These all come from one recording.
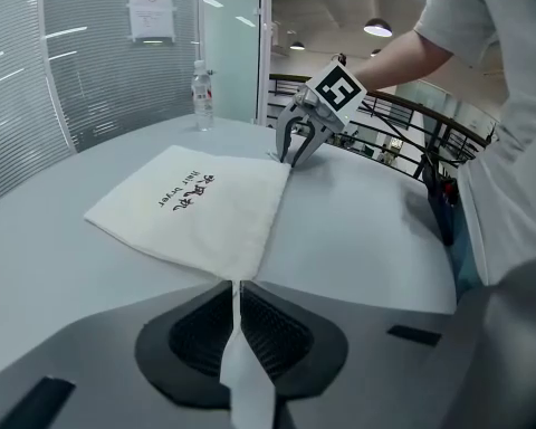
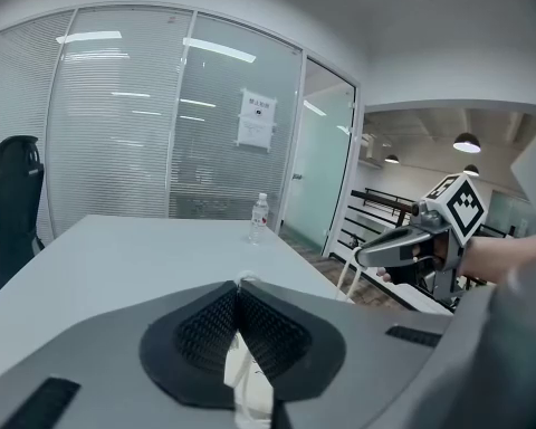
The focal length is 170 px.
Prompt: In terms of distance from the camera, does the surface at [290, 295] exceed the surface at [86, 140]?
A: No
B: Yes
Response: A

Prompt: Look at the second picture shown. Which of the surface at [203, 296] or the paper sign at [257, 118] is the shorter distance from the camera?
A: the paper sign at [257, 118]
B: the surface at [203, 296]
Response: B

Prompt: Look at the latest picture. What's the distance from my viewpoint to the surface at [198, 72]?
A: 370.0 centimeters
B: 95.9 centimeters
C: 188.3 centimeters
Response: B

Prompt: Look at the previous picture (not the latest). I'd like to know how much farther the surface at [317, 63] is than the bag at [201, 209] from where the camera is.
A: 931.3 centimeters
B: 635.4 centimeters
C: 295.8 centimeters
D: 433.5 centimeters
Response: C

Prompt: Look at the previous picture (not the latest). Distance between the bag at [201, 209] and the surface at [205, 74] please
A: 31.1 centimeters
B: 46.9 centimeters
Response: B

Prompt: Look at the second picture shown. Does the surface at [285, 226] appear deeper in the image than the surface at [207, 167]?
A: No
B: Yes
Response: B

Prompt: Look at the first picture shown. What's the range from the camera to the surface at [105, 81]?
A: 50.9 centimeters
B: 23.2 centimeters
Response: A

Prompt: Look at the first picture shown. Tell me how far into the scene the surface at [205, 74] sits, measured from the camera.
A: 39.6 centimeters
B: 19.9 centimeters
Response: A

